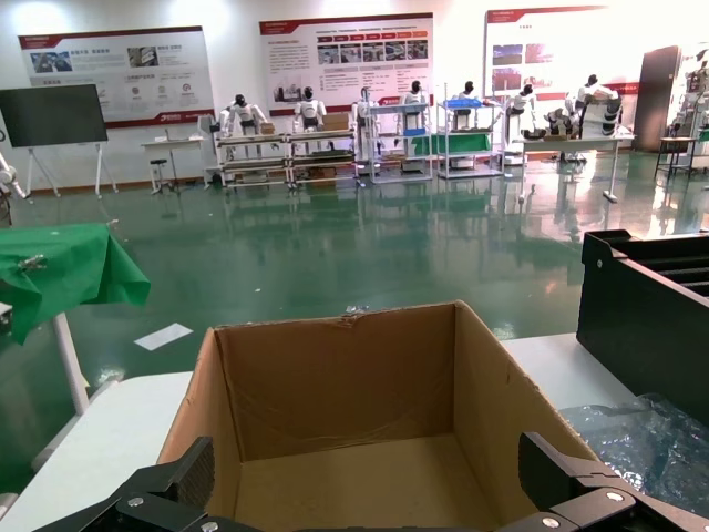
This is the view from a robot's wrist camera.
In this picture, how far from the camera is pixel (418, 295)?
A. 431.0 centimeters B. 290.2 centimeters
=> B
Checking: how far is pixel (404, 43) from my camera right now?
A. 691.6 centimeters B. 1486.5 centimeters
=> A
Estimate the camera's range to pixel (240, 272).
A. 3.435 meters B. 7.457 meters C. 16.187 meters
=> A
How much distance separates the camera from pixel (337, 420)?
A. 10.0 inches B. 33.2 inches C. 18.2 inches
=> C
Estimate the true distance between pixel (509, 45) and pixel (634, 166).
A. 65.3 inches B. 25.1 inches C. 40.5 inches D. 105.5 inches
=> D
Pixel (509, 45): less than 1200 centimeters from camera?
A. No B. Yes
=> B
